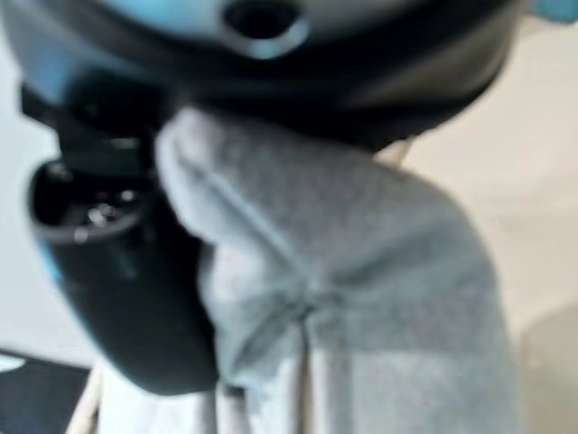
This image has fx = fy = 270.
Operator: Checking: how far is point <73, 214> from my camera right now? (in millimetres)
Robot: Close to 59 mm.
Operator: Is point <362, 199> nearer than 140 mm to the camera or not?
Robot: Yes.
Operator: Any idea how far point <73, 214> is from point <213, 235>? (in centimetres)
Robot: Close to 3.0 cm.
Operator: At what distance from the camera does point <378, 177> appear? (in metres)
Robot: Maybe 0.065 m.
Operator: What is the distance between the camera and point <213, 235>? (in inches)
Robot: Looks like 2.4 in.
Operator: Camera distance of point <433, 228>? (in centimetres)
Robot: About 7.0 cm from the camera.
